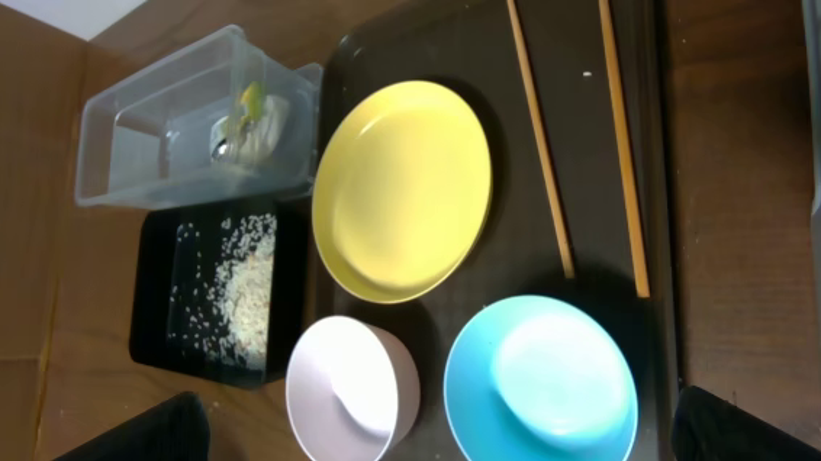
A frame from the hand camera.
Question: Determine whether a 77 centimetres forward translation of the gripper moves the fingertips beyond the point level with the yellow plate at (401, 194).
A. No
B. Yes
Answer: B. Yes

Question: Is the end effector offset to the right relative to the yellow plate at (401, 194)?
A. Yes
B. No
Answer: A. Yes

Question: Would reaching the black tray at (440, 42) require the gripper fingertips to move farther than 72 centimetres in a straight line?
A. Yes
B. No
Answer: B. No

